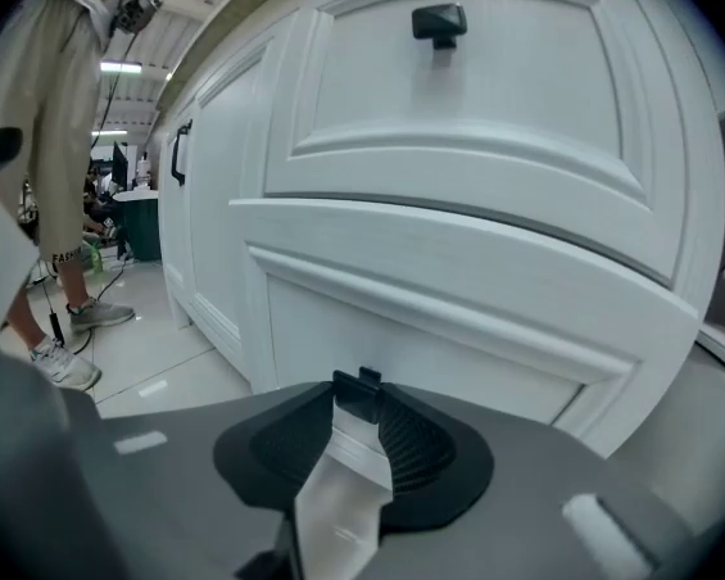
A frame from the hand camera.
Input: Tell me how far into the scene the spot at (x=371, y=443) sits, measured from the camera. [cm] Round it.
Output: approx. 14 centimetres
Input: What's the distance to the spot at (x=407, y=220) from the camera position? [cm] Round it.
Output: approx. 9 centimetres
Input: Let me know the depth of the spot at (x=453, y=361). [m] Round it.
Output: approx. 0.10 metres
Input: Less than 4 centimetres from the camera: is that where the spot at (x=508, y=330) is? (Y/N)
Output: N
